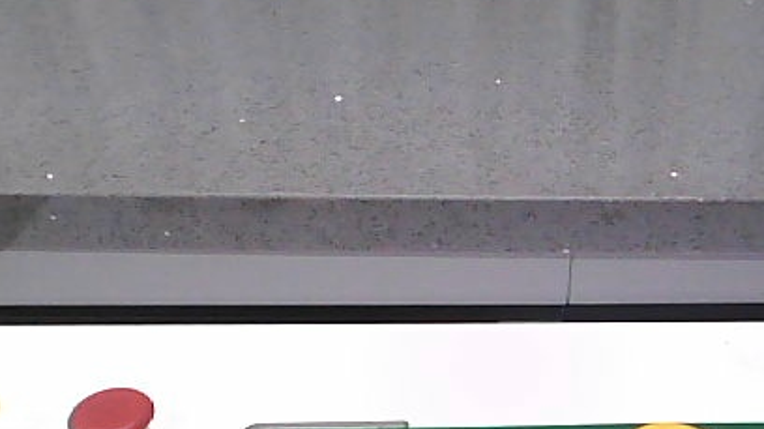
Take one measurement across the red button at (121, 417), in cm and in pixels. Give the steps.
True size ≈ 3.6 cm
Edges: (70, 417), (150, 417)
Apparent size = 150 - 70 = 80 px
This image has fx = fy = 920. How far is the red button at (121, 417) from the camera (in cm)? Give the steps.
Depth = focal length * true size / apparent size = 920 * 3.6 / 80 = 41.4 cm
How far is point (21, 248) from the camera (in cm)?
58.5
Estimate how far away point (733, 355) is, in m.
0.601
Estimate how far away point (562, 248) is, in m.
0.594
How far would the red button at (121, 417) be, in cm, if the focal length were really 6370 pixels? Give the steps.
Depth = focal length * true size / apparent size = 6370 * 3.6 / 80 = 286.6 cm
